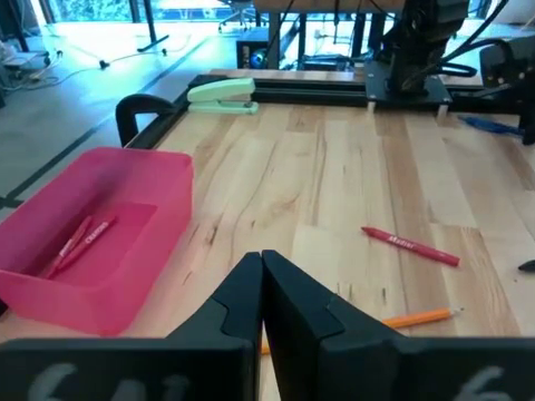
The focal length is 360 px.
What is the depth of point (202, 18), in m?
4.436
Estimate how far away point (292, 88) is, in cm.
65.2
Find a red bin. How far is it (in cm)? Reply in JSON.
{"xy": [88, 251], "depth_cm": 35.9}
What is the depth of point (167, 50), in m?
3.951
